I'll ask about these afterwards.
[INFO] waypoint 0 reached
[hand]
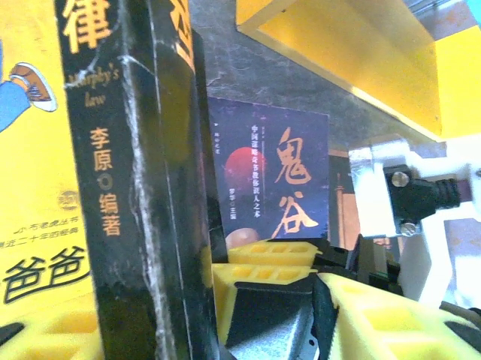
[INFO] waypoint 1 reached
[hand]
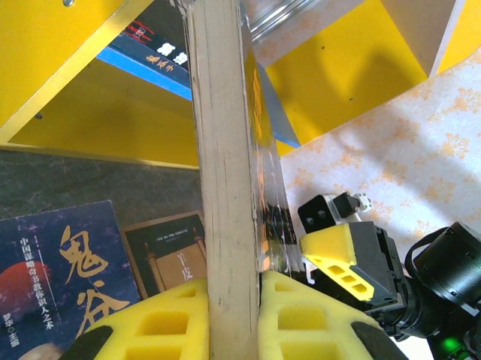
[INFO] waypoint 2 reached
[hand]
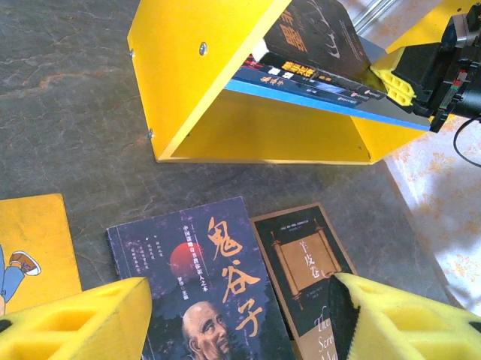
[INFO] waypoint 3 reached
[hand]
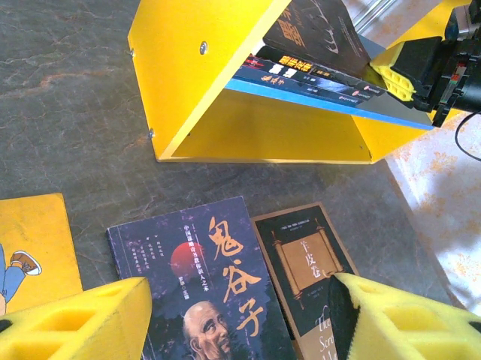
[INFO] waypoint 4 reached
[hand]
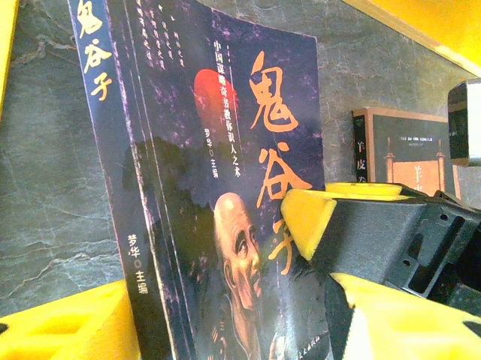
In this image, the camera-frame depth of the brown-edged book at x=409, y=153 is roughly twenty-six centimetres.
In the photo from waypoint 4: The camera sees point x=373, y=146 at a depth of twenty-three centimetres.
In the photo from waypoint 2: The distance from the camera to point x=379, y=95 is thirty-six centimetres.
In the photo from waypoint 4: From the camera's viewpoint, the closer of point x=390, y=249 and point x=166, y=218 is point x=166, y=218.
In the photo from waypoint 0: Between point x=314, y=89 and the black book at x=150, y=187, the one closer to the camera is the black book at x=150, y=187.
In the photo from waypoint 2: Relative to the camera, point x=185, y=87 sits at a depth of twenty-nine centimetres.
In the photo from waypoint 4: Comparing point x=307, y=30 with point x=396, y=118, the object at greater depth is point x=396, y=118.
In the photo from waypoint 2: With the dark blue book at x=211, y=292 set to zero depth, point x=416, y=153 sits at thirty-nine centimetres.
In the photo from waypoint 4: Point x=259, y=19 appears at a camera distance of eighteen centimetres.
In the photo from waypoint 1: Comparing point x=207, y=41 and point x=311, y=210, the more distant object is point x=311, y=210.
